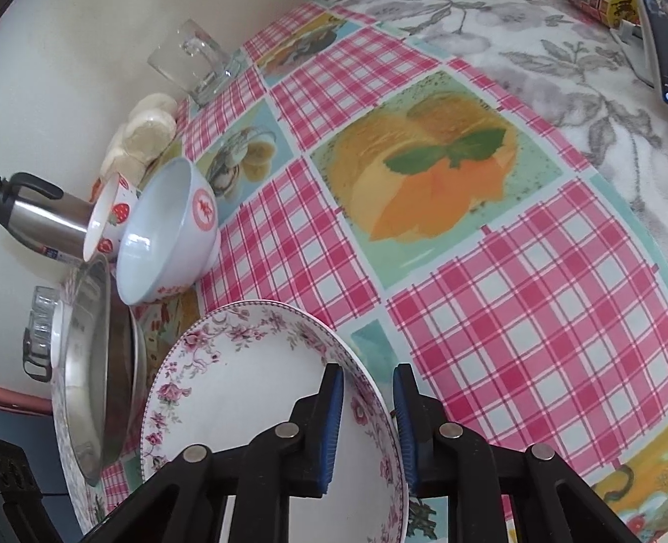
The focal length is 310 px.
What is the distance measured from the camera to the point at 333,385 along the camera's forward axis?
102 mm

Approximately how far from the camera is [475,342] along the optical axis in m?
0.12

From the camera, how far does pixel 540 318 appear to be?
107mm

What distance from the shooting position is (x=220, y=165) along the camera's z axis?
264mm

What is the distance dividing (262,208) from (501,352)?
17.5cm

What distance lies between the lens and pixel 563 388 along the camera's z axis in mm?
93

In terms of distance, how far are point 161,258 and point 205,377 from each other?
0.11 meters

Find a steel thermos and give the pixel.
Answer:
(36,216)

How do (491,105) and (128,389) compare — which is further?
(128,389)

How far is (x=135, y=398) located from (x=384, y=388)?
20.4cm

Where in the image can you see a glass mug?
[194, 61]

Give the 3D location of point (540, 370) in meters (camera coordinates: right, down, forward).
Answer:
(0.085, 0.041, 0.101)

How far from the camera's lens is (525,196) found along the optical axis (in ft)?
0.41

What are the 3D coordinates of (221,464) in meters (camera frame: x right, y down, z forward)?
(-0.032, 0.051, 0.066)

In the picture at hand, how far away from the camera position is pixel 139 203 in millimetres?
224

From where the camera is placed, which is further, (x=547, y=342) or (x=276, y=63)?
(x=276, y=63)

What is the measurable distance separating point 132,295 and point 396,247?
0.627 ft

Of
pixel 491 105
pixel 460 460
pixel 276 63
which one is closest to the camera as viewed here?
pixel 460 460

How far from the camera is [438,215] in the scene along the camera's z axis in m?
0.14

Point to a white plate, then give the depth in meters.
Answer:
(135,364), 0.205 meters
